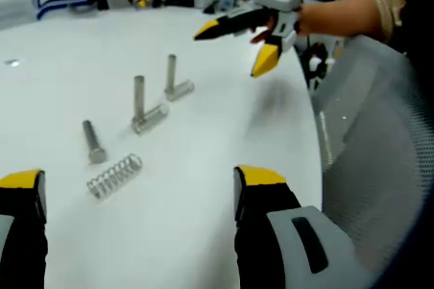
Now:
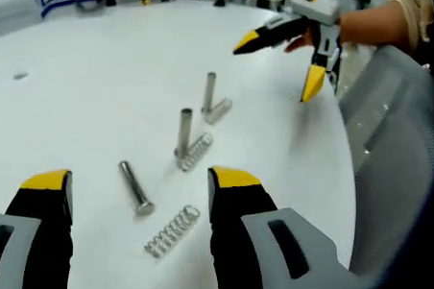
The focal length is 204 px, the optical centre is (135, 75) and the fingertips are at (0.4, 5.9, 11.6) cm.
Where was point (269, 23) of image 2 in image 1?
[230, 13]
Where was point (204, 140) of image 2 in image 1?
[159, 110]
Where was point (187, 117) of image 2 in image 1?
[140, 84]
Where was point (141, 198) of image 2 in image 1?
[95, 145]
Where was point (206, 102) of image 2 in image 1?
[169, 83]
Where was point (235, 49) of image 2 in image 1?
[196, 35]
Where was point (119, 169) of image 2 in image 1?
[82, 126]
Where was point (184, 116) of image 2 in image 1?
[137, 83]
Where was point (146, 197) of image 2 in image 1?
[99, 145]
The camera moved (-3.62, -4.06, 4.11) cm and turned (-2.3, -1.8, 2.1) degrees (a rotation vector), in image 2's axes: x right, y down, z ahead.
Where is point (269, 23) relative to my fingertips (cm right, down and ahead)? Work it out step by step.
Match in image 1: (230, 13)
Lens distortion: too large to triangulate
Estimated depth: about 24.1 cm
Right of the camera: about 19.3 cm
Down from the camera: about -7.5 cm
From the fingertips = (right, down, depth) - fingertips = (19.3, -7.5, 24.1) - (0.4, 5.9, 11.6) = (18.9, -13.4, 12.5) cm
Would the fingertips close on that exact spot? no
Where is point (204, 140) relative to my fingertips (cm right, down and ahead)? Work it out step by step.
Match in image 1: (159, 110)
Lens distortion: too large to triangulate
Estimated depth: about 20.9 cm
Right of the camera: about 7.6 cm
Down from the camera: about 7.2 cm
From the fingertips = (right, down, depth) - fingertips = (7.6, 7.2, 20.9) - (0.4, 5.9, 11.6) = (7.2, 1.3, 9.3) cm
Would the fingertips close on that exact spot? no
